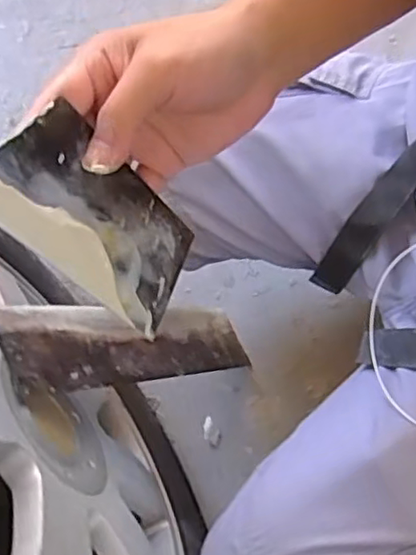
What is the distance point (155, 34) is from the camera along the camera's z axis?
12.59 inches

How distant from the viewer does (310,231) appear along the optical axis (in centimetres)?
55.8

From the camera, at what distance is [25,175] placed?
0.303m

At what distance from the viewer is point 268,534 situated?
52.0cm

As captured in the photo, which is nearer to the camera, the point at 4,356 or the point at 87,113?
the point at 87,113

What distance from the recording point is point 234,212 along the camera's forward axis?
587mm

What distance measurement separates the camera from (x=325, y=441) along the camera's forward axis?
0.537m

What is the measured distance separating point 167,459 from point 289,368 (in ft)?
0.634

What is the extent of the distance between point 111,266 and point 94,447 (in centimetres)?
30.7

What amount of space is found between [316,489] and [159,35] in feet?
1.186

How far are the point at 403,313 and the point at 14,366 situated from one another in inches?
12.93

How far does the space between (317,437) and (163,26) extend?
1.236 ft

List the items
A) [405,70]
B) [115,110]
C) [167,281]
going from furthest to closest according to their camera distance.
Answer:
[405,70], [167,281], [115,110]

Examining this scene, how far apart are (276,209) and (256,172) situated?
0.128ft

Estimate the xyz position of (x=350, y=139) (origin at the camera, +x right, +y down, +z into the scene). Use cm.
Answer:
(12.4, -11.8, 52.2)

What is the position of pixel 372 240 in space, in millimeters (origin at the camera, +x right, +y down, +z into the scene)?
(141, -32, 515)

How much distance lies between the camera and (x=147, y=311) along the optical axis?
14.18 inches

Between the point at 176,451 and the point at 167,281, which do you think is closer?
the point at 167,281

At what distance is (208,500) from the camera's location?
78.8 centimetres

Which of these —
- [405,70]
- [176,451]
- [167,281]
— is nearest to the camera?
[167,281]

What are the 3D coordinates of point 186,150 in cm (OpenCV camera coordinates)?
(-1.1, -7.4, 37.1)

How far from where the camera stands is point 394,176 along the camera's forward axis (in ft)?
1.593

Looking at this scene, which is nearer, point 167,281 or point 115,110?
point 115,110
